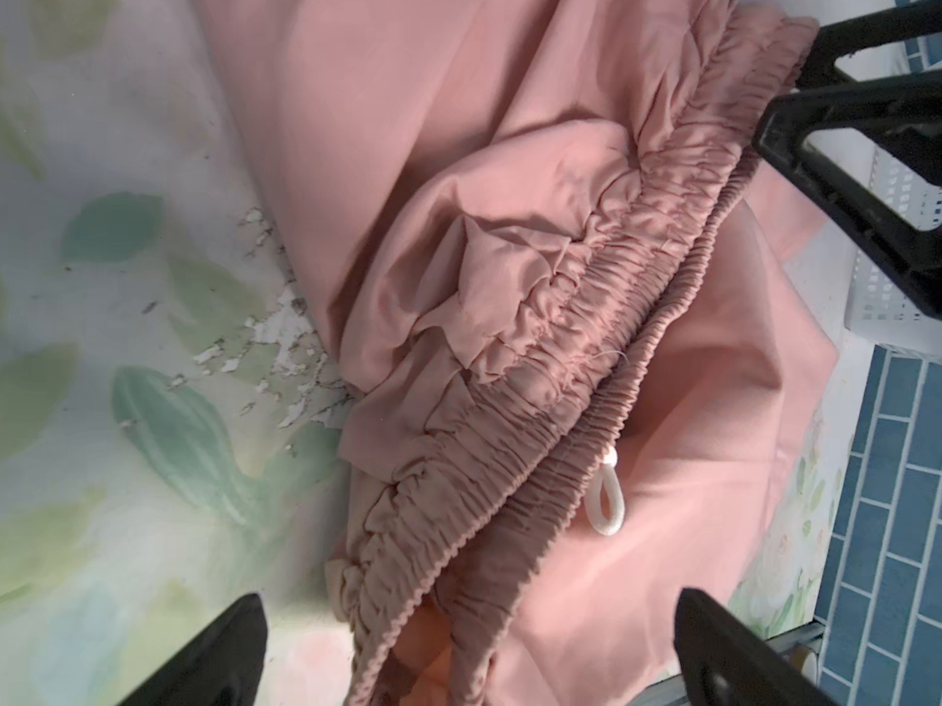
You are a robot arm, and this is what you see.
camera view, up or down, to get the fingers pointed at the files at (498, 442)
no files in view

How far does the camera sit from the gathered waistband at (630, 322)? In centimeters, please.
approx. 14.2 cm

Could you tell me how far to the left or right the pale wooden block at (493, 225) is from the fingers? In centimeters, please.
not in the image

